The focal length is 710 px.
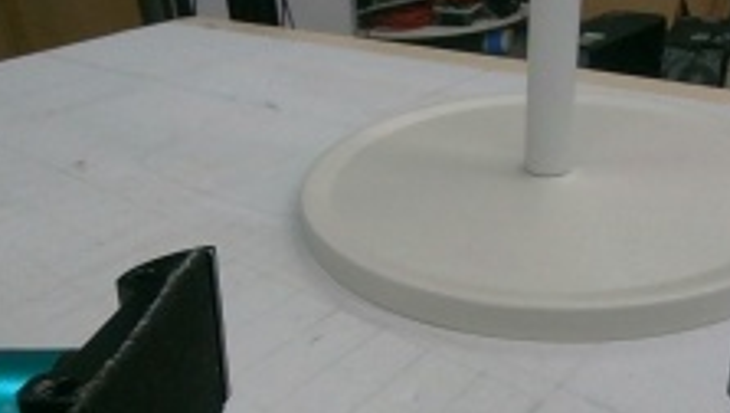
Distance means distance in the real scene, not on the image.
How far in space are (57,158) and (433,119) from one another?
0.208m

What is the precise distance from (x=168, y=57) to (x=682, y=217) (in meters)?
0.461

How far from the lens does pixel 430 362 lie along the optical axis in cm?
20.3

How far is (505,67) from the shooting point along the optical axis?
1.554 ft

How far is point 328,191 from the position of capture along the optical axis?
0.961 ft

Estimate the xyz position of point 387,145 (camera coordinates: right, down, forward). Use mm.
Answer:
(11, -28, 337)

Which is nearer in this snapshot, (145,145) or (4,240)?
(4,240)

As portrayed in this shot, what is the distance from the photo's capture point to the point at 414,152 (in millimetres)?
325

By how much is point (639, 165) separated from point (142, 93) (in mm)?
351

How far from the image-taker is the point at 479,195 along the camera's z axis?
0.278 m

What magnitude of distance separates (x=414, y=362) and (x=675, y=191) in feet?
0.422

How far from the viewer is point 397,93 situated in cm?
44.7

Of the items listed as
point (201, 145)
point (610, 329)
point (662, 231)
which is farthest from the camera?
point (201, 145)

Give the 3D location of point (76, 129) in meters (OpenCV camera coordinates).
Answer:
(-0.175, -0.046, 0.449)

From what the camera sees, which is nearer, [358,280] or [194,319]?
[194,319]

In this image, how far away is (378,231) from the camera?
25.8cm

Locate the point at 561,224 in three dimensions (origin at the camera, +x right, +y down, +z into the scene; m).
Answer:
(0.070, 0.007, 0.249)

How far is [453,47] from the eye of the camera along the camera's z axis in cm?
286.1

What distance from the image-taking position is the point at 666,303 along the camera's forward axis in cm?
20.2

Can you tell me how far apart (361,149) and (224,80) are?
0.218 meters

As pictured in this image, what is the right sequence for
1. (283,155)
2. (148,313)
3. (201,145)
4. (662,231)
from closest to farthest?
(148,313) → (662,231) → (283,155) → (201,145)

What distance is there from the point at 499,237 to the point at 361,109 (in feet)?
0.641

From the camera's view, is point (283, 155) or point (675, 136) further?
point (283, 155)
